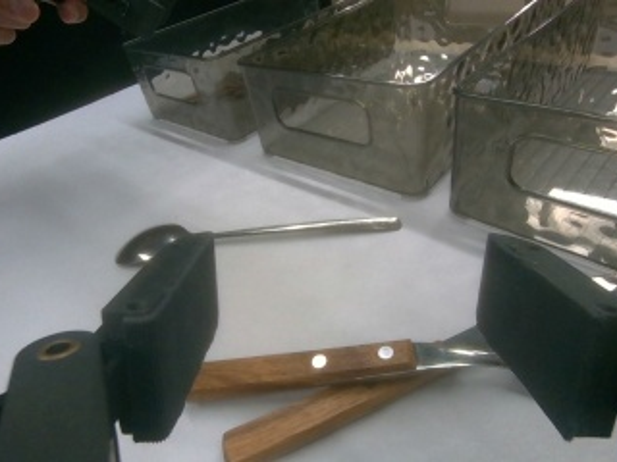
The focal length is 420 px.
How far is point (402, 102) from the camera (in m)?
0.23
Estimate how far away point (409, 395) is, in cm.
17.3
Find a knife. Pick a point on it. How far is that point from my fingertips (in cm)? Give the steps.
Where the fingertips would meet: at (343, 255), depth ~ 11.2 cm
Knife: at (388, 360), depth ~ 16.1 cm
Ahead = object depth - fingertip depth = 16.1 - 11.2 = 4.9 cm
Right of the fingertips ~ 2.1 cm
Down from the fingertips ~ 4.4 cm
Distance = sqrt(ahead**2 + right**2 + down**2) = sqrt(4.9**2 + 2.1**2 + 4.4**2) = 6.9 cm
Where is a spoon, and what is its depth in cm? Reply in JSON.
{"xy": [132, 255], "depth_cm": 27.2}
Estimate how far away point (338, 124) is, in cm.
28.8
